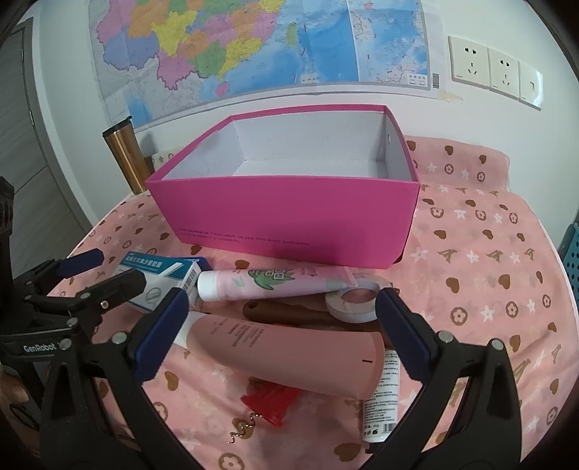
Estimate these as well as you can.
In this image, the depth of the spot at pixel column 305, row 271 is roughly 7.7 inches.
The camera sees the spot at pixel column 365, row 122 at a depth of 12.6 inches.
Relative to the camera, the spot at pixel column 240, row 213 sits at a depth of 8.4 inches.
